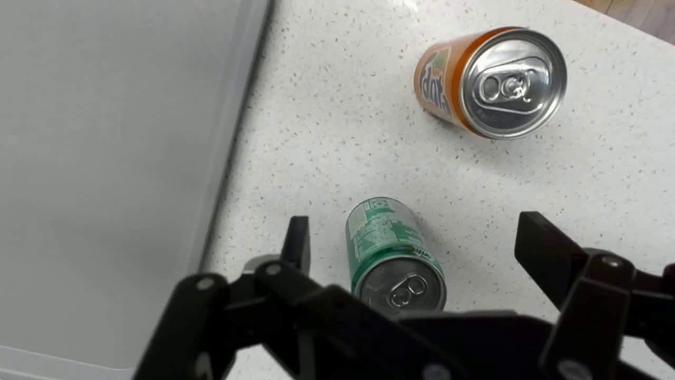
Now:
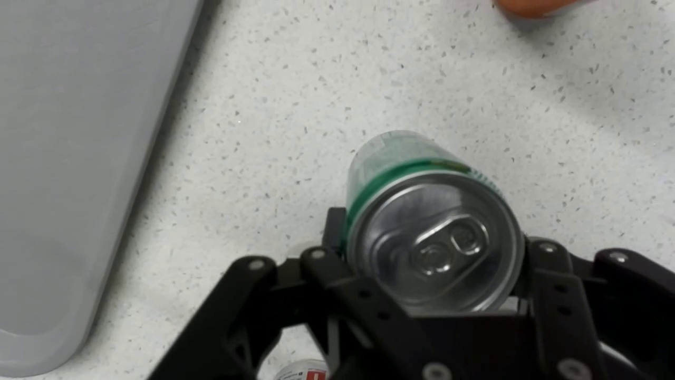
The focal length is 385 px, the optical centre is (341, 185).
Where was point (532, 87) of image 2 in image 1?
[456, 157]
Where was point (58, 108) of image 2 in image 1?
[135, 212]
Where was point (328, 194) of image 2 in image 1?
[331, 241]
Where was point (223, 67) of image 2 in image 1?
[249, 169]
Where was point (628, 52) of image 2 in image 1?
hidden
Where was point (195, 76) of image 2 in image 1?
[230, 177]
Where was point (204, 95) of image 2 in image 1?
[237, 189]
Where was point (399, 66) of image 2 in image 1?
[367, 154]
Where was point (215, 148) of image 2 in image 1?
[249, 222]
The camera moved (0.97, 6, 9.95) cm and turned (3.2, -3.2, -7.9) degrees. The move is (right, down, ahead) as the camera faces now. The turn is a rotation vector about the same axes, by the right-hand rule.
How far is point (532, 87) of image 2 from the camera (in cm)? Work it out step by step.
Same point in image 1: (456, 157)
Lens distortion: small
With the camera's turn undone = (456, 157) rotated by (-3.2, 3.2, 7.9) degrees = (481, 196)
Parallax in y = 196 - 87 = 109 px
Pixels from centre = 196 - 185 = 11 px
Depth = (focal length * move down - pixels from centre * move ahead) / parallax = (385 * 6 - 11 * 9.95) / 109 = (2310 - 109.45) / 109 = 2200.55 / 109 = 20.2 cm
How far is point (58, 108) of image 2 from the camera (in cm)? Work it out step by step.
Same point in image 1: (135, 212)
Lens distortion: small
With the camera's turn undone = (135, 212) rotated by (-3.2, 3.2, 7.9) degrees = (158, 206)
Parallax in x = 158 - 58 = 100 px
Pixels from centre = 158 - 341 = -183 px
Depth = (focal length * move right - pixels from centre * move ahead) / parallax = (385 * 0.97 - (-183) * 9.95) / 100 = (373.45 - (-1820.85)) / 100 = 2194.3 / 100 = 21.9 cm
